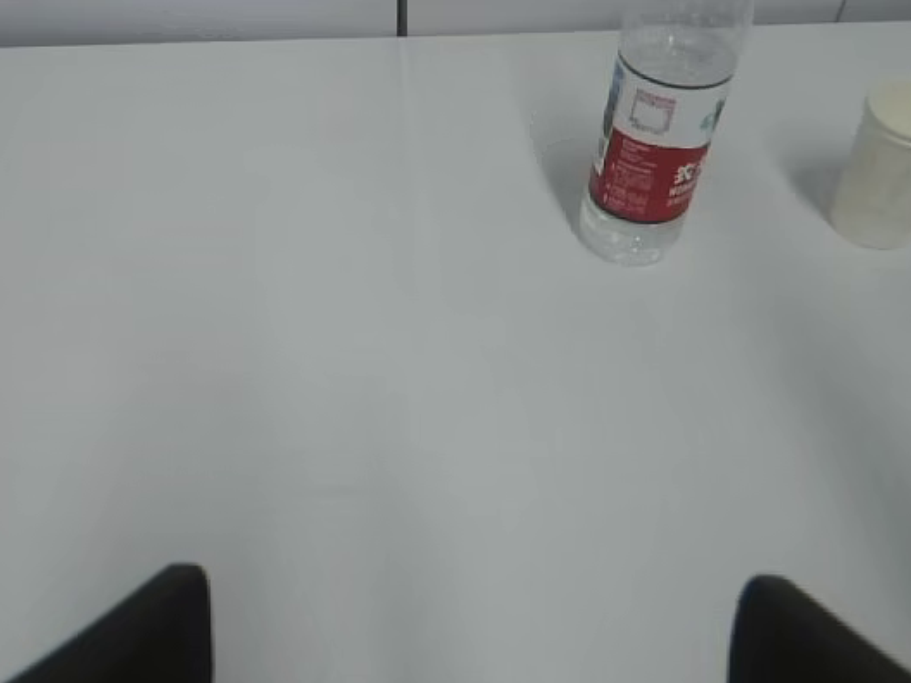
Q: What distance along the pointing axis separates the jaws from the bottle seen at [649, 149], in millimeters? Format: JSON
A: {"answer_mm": 357}
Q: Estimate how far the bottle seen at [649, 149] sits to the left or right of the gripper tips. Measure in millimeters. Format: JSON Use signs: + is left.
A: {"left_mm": -92}
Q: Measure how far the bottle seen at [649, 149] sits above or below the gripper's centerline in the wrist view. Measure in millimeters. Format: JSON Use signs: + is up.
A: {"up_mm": 29}
